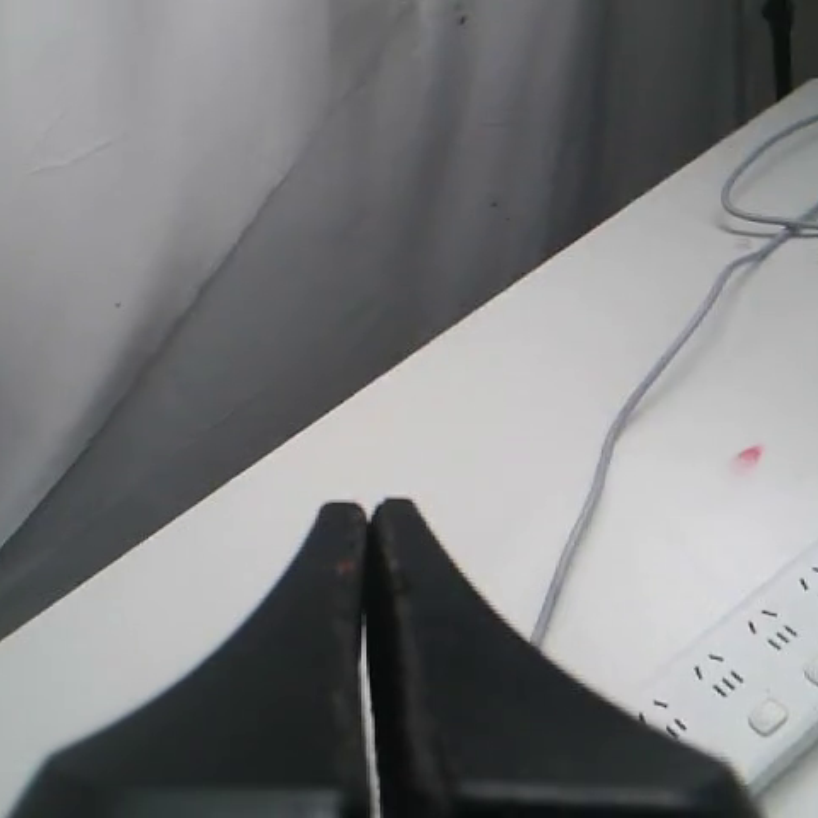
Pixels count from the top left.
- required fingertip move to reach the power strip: right: 0.245 meters, then down: 0.232 meters, then forward: 0.283 meters
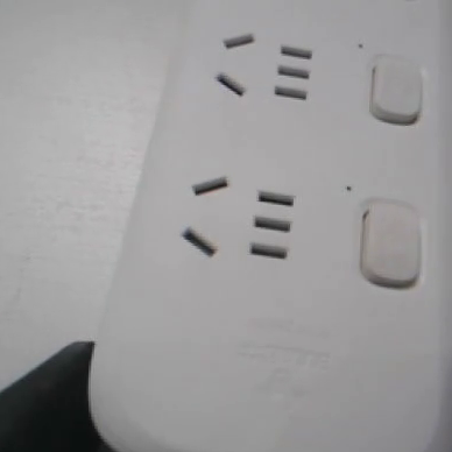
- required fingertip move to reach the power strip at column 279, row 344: left: 0.001 meters, then up: 0.018 meters, then back: 0.005 meters
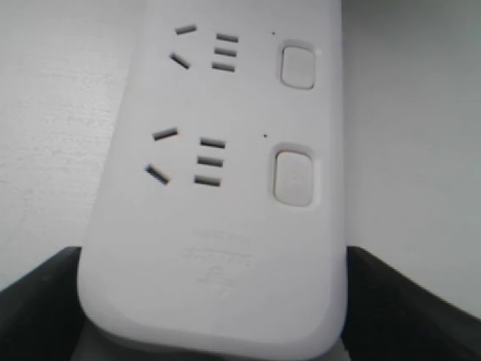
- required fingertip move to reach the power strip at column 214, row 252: left: 0.001 meters, then up: 0.017 meters, then back: 0.006 meters
